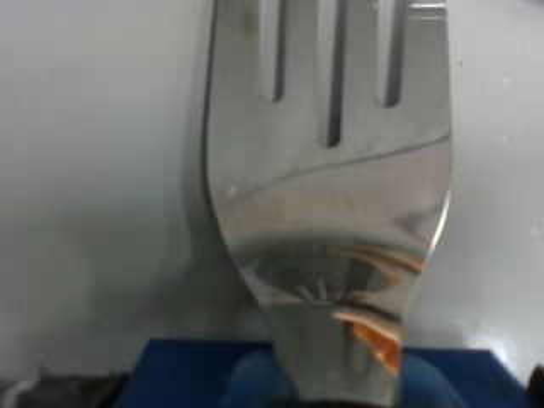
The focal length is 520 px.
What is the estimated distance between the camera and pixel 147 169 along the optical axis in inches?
3.77

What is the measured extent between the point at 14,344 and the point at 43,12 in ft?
0.202

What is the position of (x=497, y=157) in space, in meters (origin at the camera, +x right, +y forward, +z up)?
(0.040, 0.096, 0.008)

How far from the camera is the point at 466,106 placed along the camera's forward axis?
9.7 centimetres

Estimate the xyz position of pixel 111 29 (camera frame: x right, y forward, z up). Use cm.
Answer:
(-3.2, 9.9, 3.3)

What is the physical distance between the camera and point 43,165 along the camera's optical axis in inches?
3.77

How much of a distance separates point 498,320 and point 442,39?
53mm

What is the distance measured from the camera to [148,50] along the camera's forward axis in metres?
0.099

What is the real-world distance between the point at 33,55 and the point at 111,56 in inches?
0.57

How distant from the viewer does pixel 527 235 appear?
9.5 cm

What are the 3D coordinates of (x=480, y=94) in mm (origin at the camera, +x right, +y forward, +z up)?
(37, 98, 20)

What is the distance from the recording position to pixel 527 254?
0.309 feet

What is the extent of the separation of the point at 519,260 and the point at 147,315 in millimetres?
68

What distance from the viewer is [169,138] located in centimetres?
9.7

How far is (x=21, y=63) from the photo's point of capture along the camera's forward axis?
0.320 feet

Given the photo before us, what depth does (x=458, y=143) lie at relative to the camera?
3.79 inches

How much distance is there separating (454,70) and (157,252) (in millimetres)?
65
